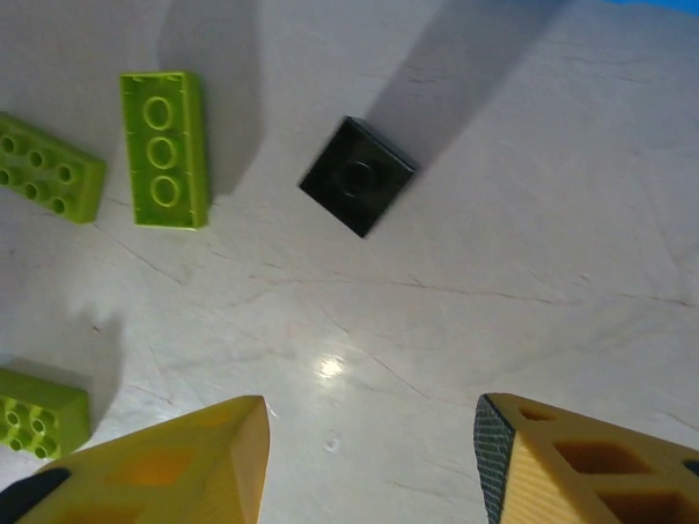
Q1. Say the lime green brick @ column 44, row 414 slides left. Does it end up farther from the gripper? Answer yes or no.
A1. yes

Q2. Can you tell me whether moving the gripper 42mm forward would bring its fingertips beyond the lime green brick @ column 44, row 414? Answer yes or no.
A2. no

